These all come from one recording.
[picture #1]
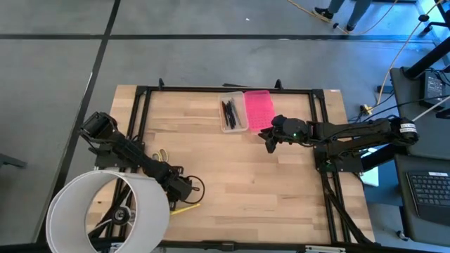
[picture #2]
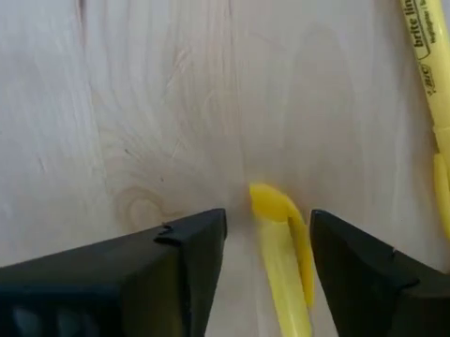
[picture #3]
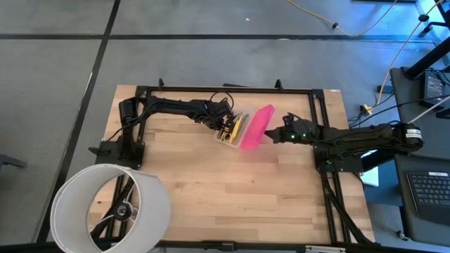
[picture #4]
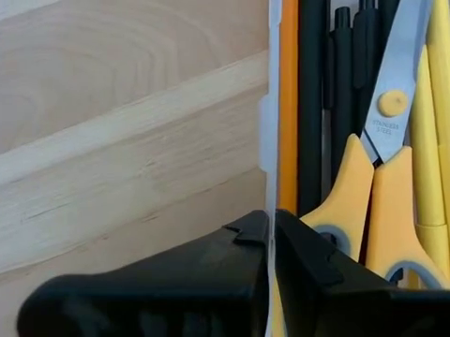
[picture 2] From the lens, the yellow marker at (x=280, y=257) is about 10.1cm away.
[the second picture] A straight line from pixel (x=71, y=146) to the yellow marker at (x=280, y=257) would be 7.3cm long.
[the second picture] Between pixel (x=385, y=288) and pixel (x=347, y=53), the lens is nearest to pixel (x=385, y=288).
